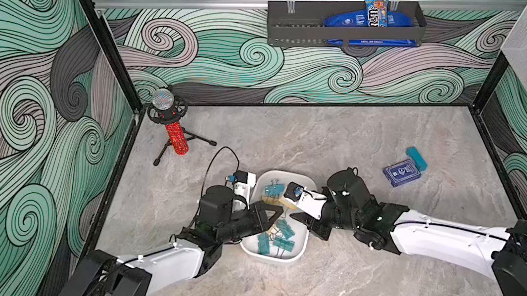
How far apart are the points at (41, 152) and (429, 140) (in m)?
1.054
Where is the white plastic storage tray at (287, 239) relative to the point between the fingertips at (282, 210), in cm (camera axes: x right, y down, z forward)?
1.3, 8.4, 5.2
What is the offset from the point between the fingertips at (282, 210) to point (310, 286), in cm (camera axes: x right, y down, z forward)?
6.7, 17.6, -1.6
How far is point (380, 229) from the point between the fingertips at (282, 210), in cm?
30.1
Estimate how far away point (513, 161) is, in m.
1.093
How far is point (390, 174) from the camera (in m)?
1.039
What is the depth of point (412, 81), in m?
1.212
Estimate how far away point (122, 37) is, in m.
1.076
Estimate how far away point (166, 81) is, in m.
1.209
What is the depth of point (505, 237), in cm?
48.3
